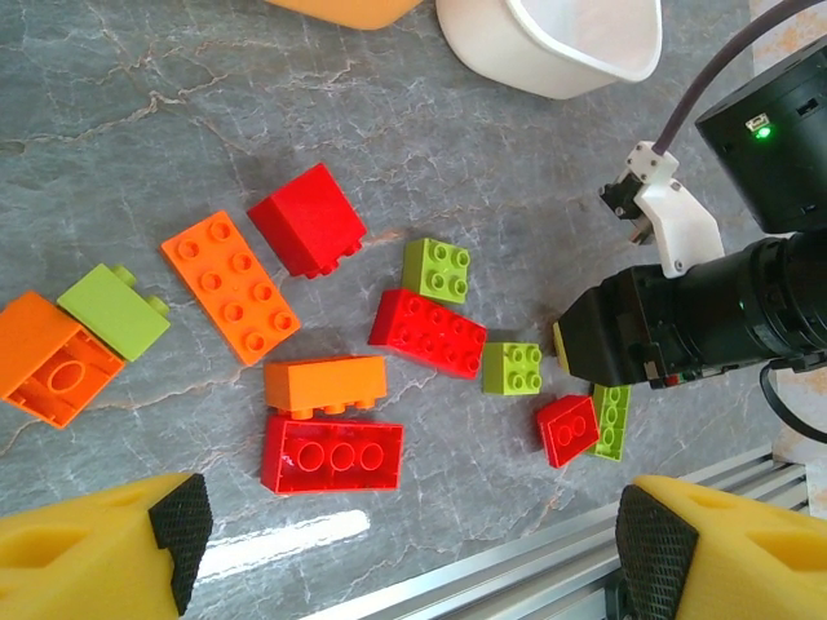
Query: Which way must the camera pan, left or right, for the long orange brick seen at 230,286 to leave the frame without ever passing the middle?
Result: Right.
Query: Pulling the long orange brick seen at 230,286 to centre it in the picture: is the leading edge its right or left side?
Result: Right.
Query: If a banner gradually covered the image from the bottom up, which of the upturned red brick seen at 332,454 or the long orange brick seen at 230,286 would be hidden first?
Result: The upturned red brick.
